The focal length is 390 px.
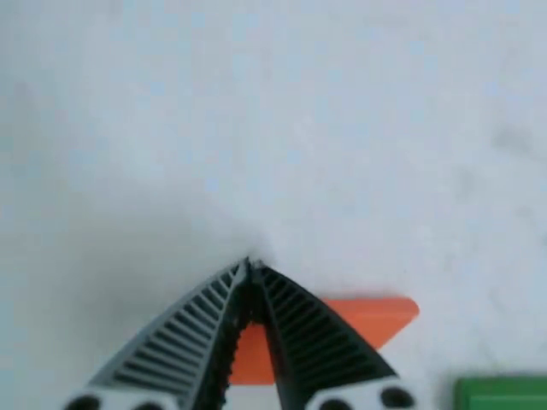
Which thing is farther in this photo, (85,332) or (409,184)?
(85,332)

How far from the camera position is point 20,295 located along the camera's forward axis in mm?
126

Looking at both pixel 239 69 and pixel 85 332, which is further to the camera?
pixel 85 332

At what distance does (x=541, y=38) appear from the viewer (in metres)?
0.095

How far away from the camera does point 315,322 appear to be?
9.4 centimetres

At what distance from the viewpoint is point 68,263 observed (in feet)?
0.399

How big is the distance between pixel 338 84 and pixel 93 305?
0.102 m

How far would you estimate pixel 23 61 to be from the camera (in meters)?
0.104

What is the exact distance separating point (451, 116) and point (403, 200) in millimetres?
25

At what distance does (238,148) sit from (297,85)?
0.023m

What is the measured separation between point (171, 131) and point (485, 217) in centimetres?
9.2

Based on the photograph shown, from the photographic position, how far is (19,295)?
4.97 inches

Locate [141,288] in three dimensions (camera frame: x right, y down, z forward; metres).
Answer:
(-0.042, 0.026, 0.123)

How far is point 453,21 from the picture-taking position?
0.095 m

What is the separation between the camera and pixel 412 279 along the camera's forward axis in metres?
0.117

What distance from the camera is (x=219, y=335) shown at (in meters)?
0.091

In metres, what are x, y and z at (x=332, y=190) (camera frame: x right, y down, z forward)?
(0.017, -0.004, 0.110)

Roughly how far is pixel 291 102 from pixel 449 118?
42 millimetres

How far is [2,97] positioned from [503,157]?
0.454 ft

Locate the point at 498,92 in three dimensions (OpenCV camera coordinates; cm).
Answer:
(5.8, -2.9, 10.0)
